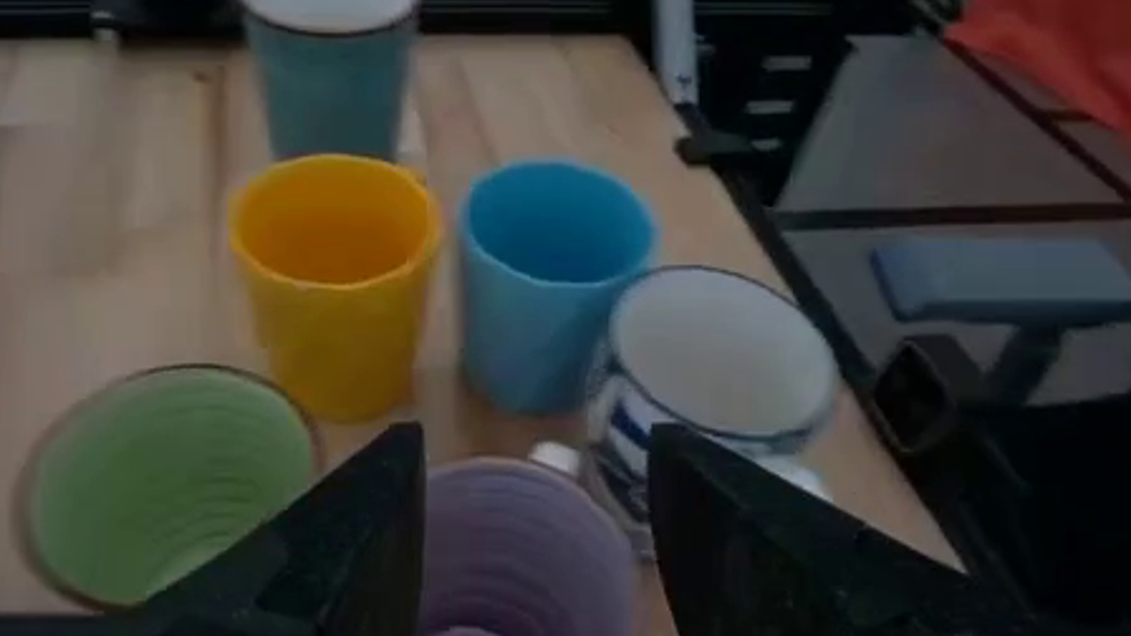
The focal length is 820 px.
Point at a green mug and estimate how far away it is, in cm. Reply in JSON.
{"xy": [175, 458], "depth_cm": 27.6}
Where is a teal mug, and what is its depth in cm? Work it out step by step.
Pixel: (331, 6)
Endpoints: (257, 55), (408, 59)
Span in pixels = √((408 - 257)² + (59 - 55)²) = 151 px
Physical span ≈ 8.2 cm
Depth = focal length × physical span / span in pixels = 820 × 8.2 / 151 = 44.5 cm
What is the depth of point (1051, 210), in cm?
223.3
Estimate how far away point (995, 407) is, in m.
0.372
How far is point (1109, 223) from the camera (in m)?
2.217
